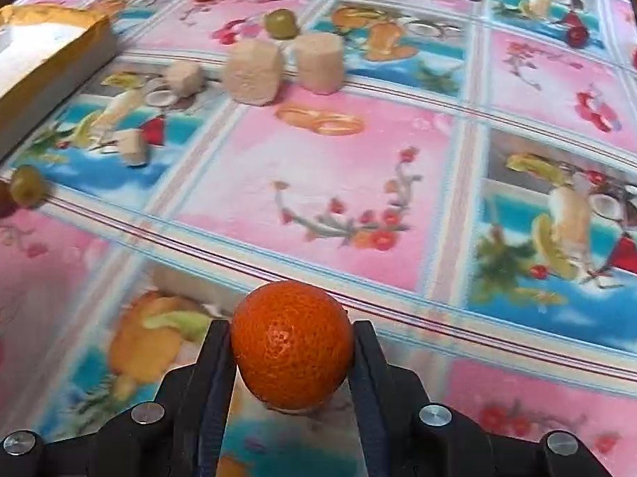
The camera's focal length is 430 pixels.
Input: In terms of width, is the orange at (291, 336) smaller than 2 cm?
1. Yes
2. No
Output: 2
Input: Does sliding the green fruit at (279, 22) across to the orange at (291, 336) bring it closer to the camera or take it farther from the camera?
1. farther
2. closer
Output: 2
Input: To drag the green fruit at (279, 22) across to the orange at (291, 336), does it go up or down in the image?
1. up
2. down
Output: 2
